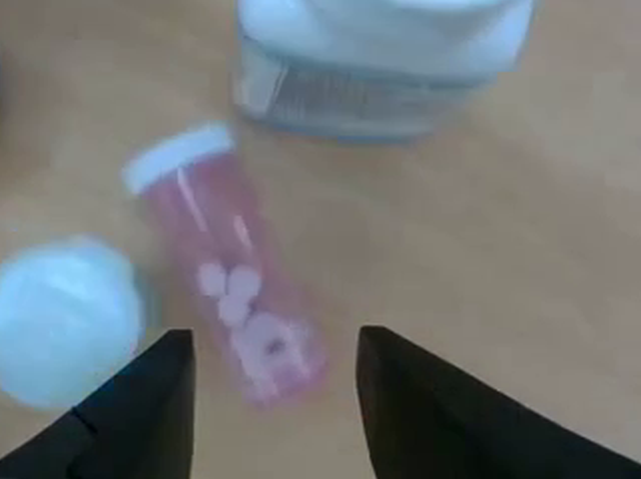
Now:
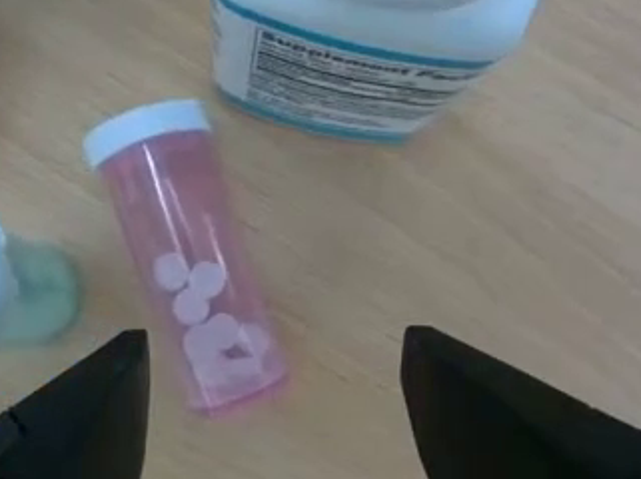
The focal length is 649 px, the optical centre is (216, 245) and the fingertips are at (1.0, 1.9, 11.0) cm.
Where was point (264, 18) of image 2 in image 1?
[288, 55]
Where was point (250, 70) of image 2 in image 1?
[273, 95]
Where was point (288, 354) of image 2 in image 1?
[326, 344]
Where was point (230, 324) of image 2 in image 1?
[270, 321]
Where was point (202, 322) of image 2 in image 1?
[245, 322]
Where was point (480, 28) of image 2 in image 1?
[478, 56]
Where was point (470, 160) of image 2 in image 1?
[473, 150]
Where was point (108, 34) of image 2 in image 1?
[130, 63]
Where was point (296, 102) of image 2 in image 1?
[315, 115]
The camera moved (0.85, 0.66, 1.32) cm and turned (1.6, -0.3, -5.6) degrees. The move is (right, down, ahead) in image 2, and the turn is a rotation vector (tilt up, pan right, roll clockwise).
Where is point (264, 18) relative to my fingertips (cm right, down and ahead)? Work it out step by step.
Same point in image 1: (288, 55)
Lens distortion: small
With the camera's turn undone = (288, 55) rotated by (-1.6, 0.3, 5.6) degrees = (308, 82)
Shift in y = 82 - 18 = 64 px
Pixels from centre = 82 - 245 = -163 px
Depth = (focal length · move down - pixels from centre · move ahead) / shift = (649 · 0.66 - (-163) · 1.32) / 64 = (428.34 - (-215.16)) / 64 = 643.5 / 64 = 10.1 cm
Right of the camera = (x - centre x) · depth / focal length = (264 - 216) · 10.1 / 649 = 0.7 cm
Down from the camera = (y - centre y) · depth / focal length = (18 - 245) · 10.1 / 649 = -3.5 cm
From the fingertips = (right, down, depth) - fingertips = (0.7, -3.5, 10.1) - (1.0, 1.9, 11.0) = (-0.3, -5.4, -0.9) cm
Between the fingers? no
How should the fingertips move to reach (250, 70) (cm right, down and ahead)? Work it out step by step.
Same point in image 1: (273, 95)
Lens distortion: small
With the camera's turn undone = (273, 95) rotated by (-1.6, 0.3, 5.6) degrees = (289, 120)
Shift in y = 120 - 70 = 50 px
Pixels from centre = 120 - 245 = -125 px
Depth = (focal length · move down - pixels from centre · move ahead) / shift = (649 · 0.66 - (-125) · 1.32) / 50 = (428.34 - (-165)) / 50 = 593.34 / 50 = 11.9 cm
Right of the camera = (x - centre x) · depth / focal length = (250 - 216) · 11.9 / 649 = 0.6 cm
Down from the camera = (y - centre y) · depth / focal length = (70 - 245) · 11.9 / 649 = -3.2 cm
From the fingertips = (right, down, depth) - fingertips = (0.6, -3.2, 11.9) - (1.0, 1.9, 11.0) = (-0.4, -5.1, 0.9) cm
Between the fingers? no
